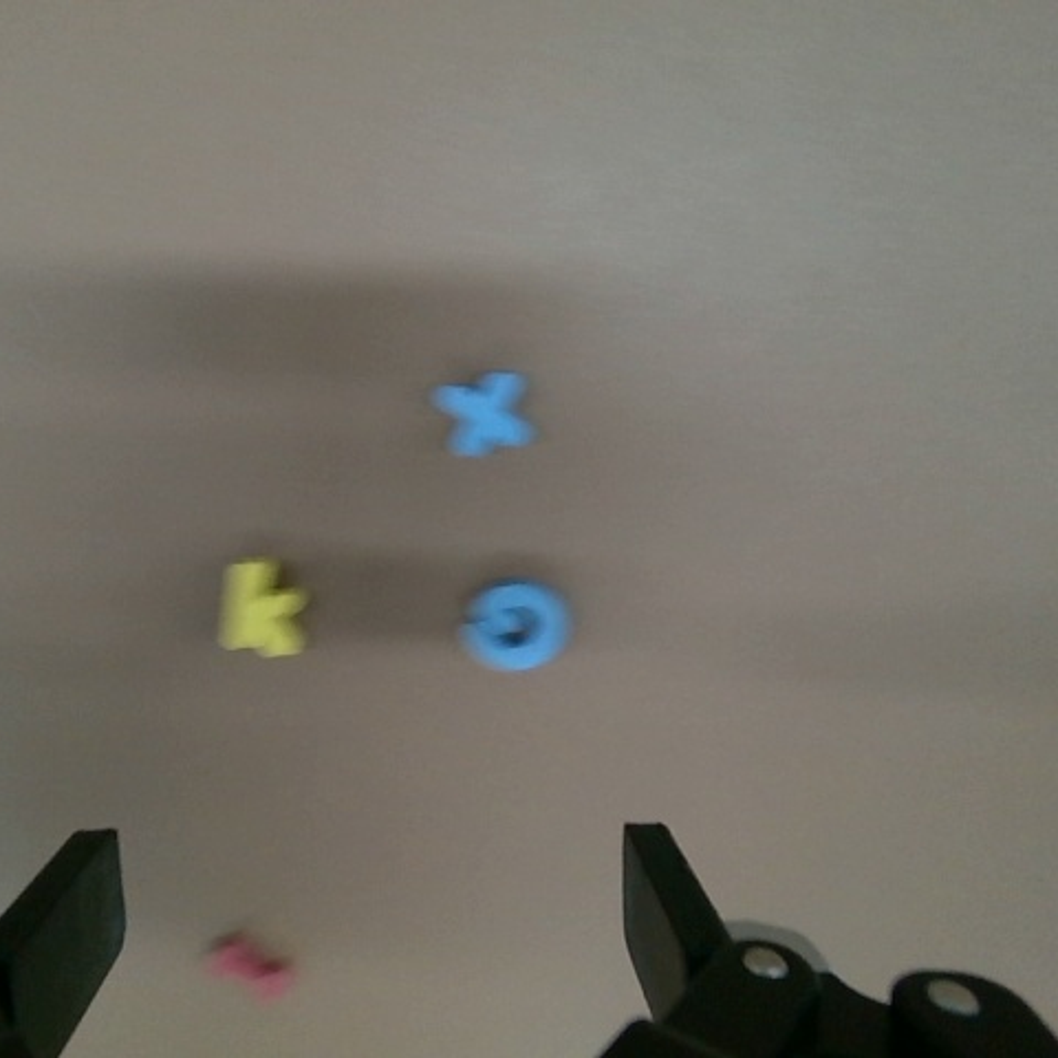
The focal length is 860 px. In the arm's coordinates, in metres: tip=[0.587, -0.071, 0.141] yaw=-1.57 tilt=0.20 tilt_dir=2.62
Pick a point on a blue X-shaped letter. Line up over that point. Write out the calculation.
Blue X-shaped letter: pixel (483, 408)
Going straight down, the gripper lands at: (434, 586)
Error right in the picture ≈ 0.017 m
Error up in the picture ≈ 0.063 m
Picture right, in the arm's axes = (cos(yaw), sin(yaw)) = (cos(-1.57), sin(-1.57)) = (0.001, -1.000)
Picture up, in the arm's axes = (-sin(yaw), cos(yaw)) = (1.000, 0.001)
Move = error right × picture right + error up × picture up = 0.017 × (0.001, -1.000) + 0.063 × (1.000, 0.001) = (0.063, -0.017) m
New position = tip + move = (0.587, -0.071) + (0.063, -0.017) = (0.650, -0.088) m
Distance to move = √(0.063² + (-0.017)²) = 0.065 m
Already lined up (within 0.02 m)? 0.065 ≥ 0.02, so no
